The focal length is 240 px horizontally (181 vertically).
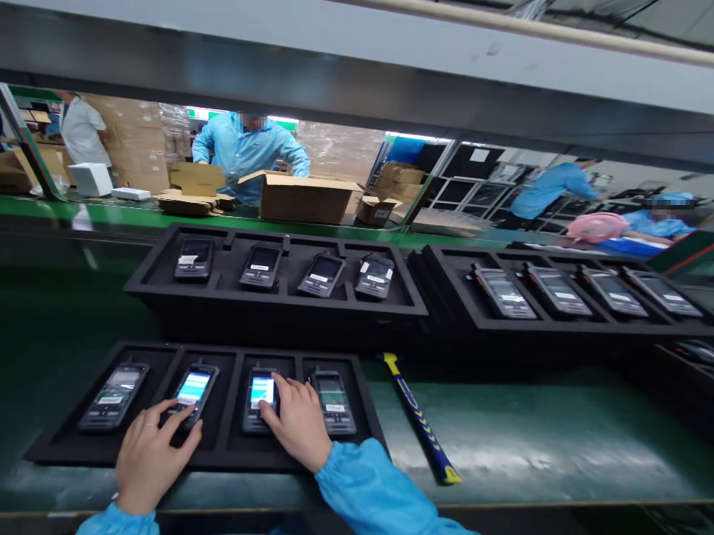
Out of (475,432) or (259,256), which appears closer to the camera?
(259,256)

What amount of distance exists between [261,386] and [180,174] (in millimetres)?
1478

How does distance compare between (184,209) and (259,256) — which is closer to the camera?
(259,256)

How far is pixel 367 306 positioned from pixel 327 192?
0.991 metres

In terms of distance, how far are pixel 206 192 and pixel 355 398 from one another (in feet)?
4.596

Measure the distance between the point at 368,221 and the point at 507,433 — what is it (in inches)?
53.94

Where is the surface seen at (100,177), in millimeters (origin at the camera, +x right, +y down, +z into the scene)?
(-1457, -704, 970)

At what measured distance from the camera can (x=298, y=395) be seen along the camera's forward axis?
38.2cm

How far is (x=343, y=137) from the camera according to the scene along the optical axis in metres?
3.120

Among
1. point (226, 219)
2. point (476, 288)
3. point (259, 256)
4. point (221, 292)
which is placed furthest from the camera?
point (226, 219)

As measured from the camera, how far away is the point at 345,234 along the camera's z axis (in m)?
1.546

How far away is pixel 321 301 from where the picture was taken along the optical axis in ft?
1.290

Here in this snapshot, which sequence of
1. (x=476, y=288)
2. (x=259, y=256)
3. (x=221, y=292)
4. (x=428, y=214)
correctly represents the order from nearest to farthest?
1. (x=221, y=292)
2. (x=259, y=256)
3. (x=476, y=288)
4. (x=428, y=214)

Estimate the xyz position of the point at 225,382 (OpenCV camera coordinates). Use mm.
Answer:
(-229, 273, 377)

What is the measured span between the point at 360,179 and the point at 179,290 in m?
3.592

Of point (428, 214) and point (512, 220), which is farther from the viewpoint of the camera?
point (512, 220)

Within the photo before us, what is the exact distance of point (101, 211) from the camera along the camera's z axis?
106.1 centimetres

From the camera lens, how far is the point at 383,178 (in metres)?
4.252

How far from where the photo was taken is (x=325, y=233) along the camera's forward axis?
4.897ft

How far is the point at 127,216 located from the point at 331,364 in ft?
5.331

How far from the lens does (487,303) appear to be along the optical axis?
1.634 ft

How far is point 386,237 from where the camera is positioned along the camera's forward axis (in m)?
1.625

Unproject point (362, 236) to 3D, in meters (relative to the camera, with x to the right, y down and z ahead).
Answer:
(0.021, -0.270, 1.650)
